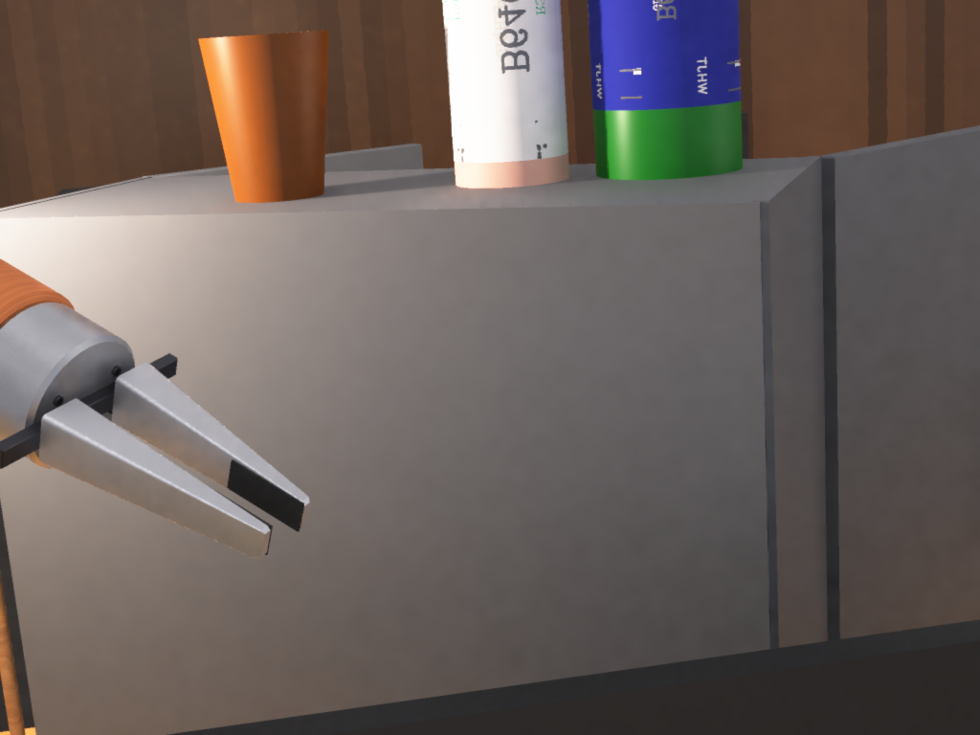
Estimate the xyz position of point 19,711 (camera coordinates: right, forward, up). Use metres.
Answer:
(-0.359, 1.114, -0.262)

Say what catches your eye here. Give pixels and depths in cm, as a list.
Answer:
- cup (271,112): 84.2 cm

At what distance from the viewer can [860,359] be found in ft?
3.104

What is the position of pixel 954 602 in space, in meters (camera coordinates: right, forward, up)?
(0.341, 1.072, -0.173)

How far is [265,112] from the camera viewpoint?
841 mm

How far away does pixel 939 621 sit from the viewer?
3.479 ft

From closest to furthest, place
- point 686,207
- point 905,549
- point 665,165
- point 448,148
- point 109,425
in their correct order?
1. point 109,425
2. point 686,207
3. point 665,165
4. point 905,549
5. point 448,148

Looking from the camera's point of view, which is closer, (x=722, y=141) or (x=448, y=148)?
(x=722, y=141)

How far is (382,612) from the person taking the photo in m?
0.849

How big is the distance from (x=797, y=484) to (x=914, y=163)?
10.25 inches

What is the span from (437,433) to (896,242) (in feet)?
1.152

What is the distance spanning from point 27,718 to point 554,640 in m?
1.014

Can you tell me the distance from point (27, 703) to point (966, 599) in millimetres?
1044

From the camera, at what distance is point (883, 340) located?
3.156 feet

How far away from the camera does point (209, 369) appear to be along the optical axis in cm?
84.8

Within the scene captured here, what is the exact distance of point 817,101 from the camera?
3.570 m

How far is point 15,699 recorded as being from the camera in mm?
1110

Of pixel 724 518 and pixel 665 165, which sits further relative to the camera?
pixel 665 165
